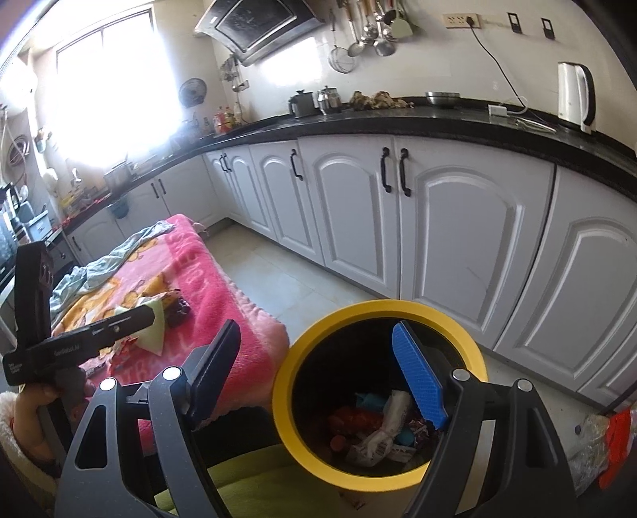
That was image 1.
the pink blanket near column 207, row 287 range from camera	39.7 centimetres
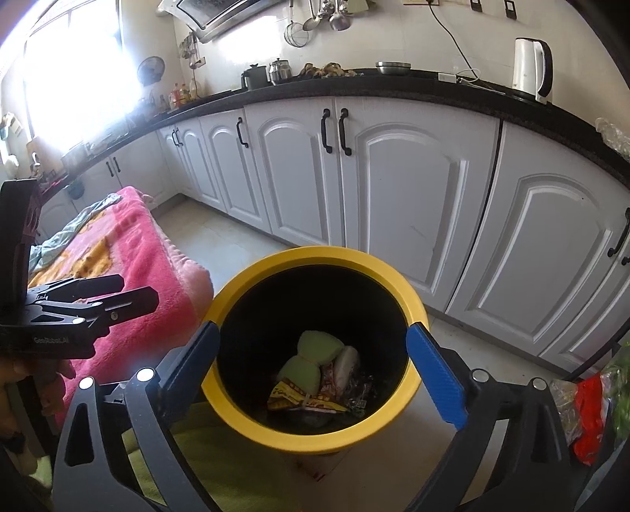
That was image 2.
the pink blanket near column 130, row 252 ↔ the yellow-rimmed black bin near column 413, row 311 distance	44.9 centimetres
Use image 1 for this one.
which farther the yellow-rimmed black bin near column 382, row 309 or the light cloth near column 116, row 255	The light cloth
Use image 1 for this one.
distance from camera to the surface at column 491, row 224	44.5 centimetres
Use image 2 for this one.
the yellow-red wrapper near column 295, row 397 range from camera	33.2 centimetres
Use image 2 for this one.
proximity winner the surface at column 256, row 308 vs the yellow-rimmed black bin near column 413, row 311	The yellow-rimmed black bin near column 413, row 311
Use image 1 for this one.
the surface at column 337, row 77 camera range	106.5 centimetres
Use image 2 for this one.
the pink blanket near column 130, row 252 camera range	33.4 centimetres
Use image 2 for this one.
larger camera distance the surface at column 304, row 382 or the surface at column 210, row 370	The surface at column 304, row 382
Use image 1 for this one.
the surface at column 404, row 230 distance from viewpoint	66.9 centimetres
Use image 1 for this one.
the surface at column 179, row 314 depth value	34.3 centimetres
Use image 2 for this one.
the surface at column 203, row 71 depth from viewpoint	146.6 centimetres
